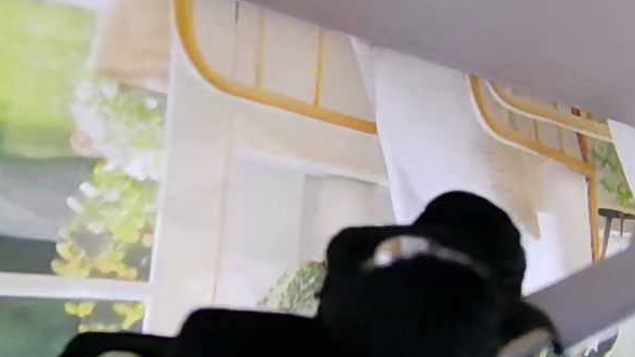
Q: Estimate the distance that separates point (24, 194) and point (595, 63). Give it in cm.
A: 40.9 centimetres
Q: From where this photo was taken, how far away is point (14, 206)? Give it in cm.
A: 34.6 centimetres
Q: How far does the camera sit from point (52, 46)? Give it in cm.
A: 37.4 centimetres
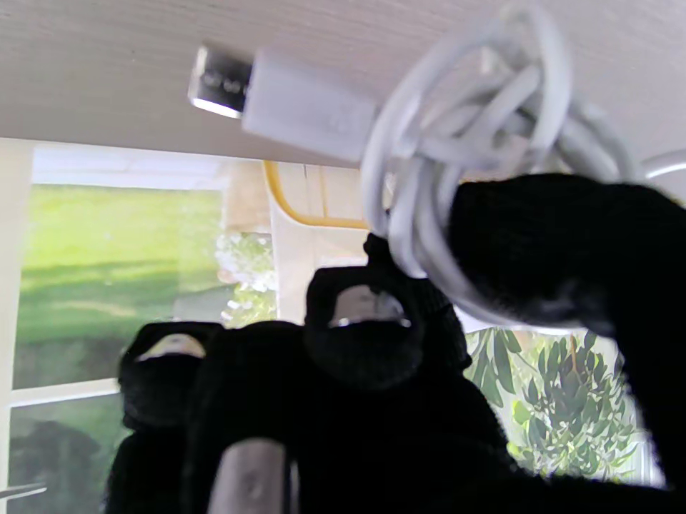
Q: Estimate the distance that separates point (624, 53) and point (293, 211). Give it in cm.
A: 30.1 centimetres
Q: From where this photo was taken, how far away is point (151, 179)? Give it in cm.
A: 36.5 centimetres
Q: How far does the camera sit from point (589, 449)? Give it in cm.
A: 67.3 centimetres
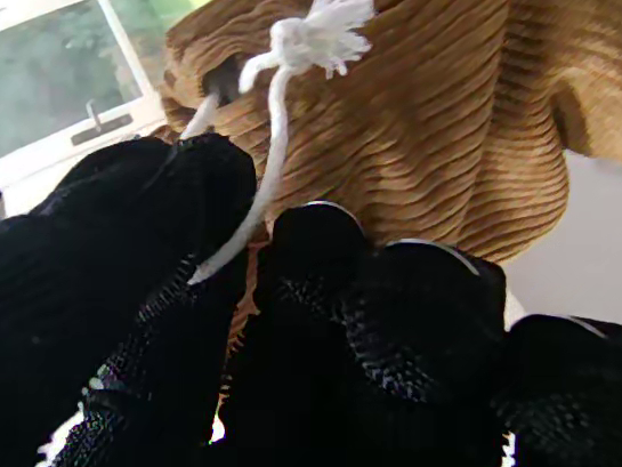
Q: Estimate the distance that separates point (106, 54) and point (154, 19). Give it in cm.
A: 7.1 centimetres
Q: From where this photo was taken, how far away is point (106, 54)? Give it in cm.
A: 70.2 centimetres
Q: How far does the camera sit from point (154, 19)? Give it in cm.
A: 71.5 centimetres
